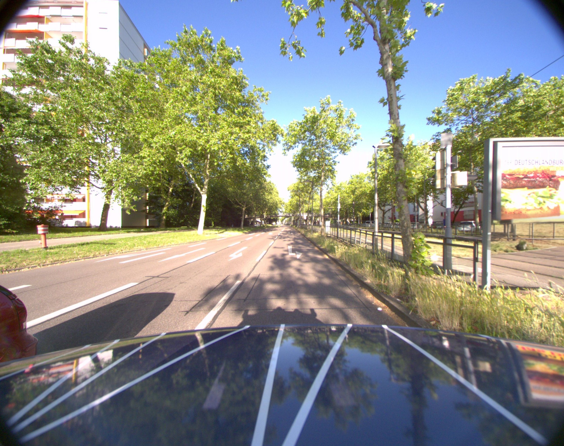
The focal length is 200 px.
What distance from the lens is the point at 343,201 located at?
5427cm

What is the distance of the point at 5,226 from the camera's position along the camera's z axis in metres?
13.6

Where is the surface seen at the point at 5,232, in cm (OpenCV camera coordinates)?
(-1838, 45, 1309)

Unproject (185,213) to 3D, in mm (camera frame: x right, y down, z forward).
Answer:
(-18587, -2142, 37745)

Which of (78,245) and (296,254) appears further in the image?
(78,245)

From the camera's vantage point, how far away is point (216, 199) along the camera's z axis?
48.3m

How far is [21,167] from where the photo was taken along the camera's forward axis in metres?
14.4

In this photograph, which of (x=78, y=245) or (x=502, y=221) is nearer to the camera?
(x=502, y=221)

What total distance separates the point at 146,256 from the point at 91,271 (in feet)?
11.3

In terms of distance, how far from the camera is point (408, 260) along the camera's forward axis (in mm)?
4116

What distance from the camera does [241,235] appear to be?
2783 cm

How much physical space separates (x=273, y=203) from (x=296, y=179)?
29.1 metres

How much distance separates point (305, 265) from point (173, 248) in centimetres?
1104

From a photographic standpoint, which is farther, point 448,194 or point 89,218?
point 89,218

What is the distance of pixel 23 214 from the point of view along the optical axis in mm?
14388

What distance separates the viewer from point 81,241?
46.2 feet

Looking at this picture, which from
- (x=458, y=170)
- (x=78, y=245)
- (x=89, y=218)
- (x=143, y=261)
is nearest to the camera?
(x=458, y=170)

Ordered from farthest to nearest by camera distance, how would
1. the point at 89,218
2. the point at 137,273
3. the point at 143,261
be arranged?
the point at 89,218 → the point at 143,261 → the point at 137,273

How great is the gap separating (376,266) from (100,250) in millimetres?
14367

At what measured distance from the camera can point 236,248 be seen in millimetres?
13835

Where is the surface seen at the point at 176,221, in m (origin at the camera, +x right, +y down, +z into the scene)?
(-19.42, -0.74, 36.00)

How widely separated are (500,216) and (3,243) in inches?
870

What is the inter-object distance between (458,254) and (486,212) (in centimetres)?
96
